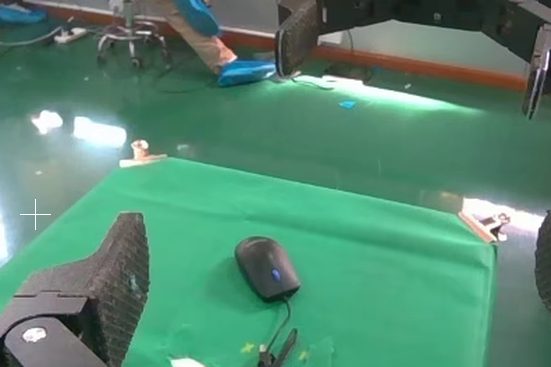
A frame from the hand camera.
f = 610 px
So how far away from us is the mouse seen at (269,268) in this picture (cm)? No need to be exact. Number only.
72

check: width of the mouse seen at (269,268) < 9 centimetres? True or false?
True

